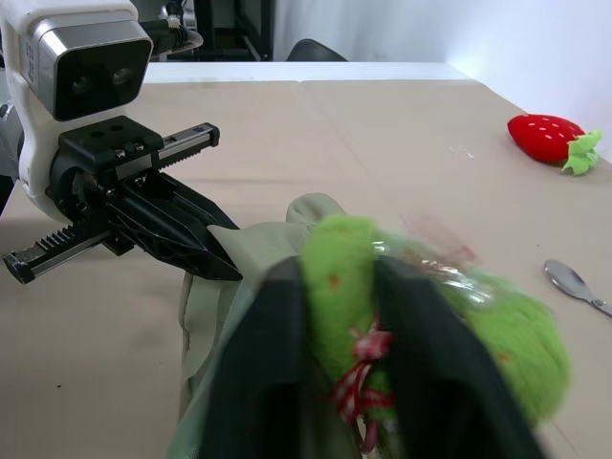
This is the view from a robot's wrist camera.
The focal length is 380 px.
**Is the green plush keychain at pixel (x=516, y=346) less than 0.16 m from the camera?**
Yes.

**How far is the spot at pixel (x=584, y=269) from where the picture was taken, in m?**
0.366 m.

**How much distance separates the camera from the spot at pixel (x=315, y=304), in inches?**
3.4 in.

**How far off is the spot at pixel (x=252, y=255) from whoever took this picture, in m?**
0.114 m.

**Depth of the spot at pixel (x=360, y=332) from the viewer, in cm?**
8.6 cm.

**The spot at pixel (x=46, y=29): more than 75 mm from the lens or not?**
Yes.

